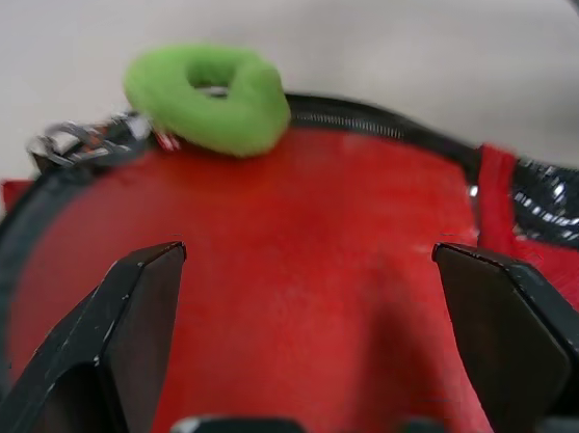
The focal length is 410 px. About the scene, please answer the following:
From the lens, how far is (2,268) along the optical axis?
4.94 inches

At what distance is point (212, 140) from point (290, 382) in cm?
8.9

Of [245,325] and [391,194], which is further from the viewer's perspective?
[391,194]

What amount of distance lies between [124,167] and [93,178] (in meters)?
0.012

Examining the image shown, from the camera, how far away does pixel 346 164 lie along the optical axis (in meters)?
0.161

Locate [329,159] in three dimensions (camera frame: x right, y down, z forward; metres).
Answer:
(0.015, -0.023, 0.163)

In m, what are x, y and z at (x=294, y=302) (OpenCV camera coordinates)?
(0.001, 0.025, 0.120)

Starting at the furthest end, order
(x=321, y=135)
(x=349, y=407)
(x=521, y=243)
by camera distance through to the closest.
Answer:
(x=321, y=135)
(x=521, y=243)
(x=349, y=407)

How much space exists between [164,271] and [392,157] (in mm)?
106

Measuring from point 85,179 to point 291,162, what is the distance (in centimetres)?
7.9

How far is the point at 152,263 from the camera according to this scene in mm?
79

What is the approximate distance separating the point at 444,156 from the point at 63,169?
0.145m

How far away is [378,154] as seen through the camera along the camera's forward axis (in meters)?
0.162

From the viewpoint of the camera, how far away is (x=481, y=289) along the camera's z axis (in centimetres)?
8.3

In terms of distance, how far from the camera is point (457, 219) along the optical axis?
0.142 metres

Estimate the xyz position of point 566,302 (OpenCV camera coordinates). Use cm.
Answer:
(4.5, 1.4, 6.8)

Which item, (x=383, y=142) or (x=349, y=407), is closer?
(x=349, y=407)

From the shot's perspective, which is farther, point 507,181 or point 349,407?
point 507,181

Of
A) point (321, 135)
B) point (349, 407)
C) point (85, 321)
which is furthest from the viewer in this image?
point (321, 135)

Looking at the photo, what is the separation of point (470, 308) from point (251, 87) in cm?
10.9

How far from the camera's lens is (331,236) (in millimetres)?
138

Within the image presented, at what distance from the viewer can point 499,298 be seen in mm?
76

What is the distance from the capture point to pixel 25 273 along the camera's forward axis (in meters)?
0.126
